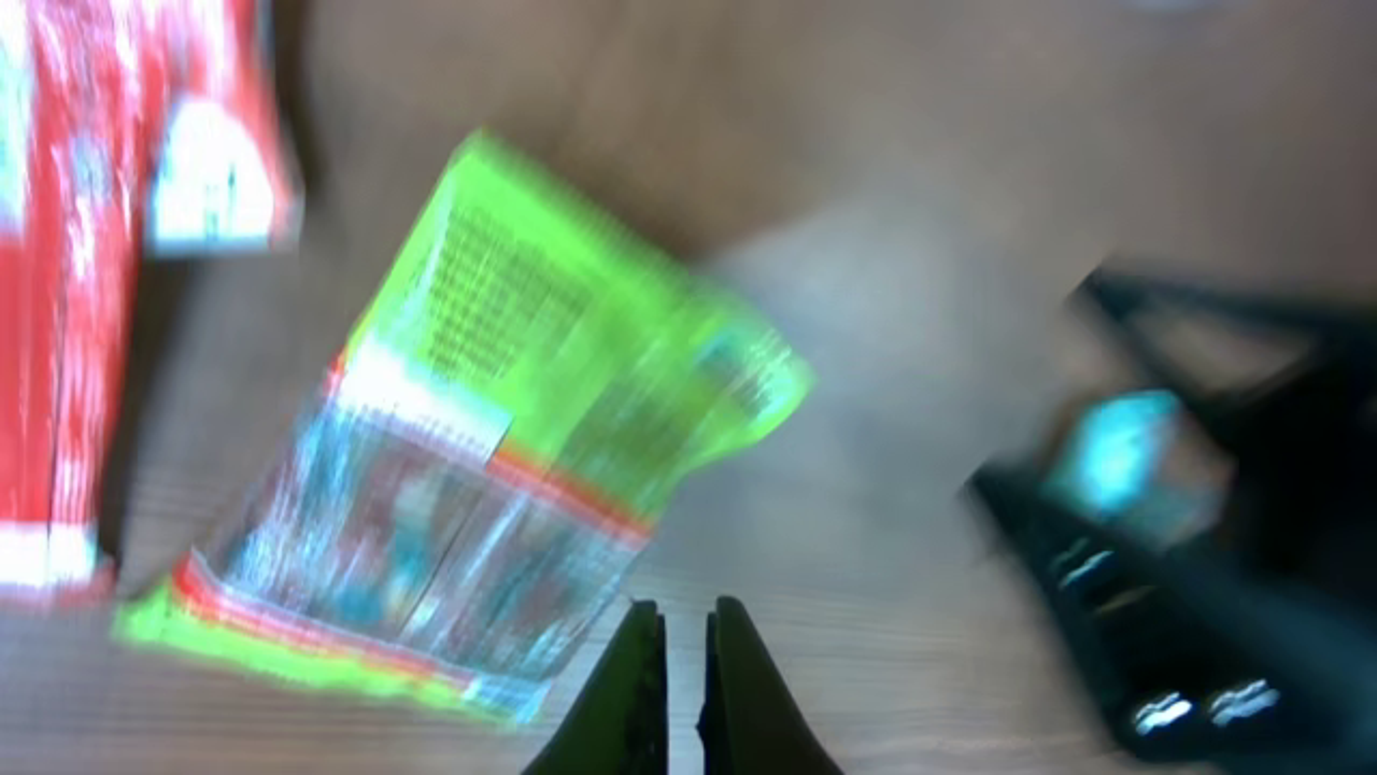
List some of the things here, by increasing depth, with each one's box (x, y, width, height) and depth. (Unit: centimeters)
- red snack bag: [0, 0, 168, 605], 13.6 cm
- red snack bag: [146, 0, 153, 254], 15.4 cm
- green snack bag: [116, 136, 693, 585], 21.8 cm

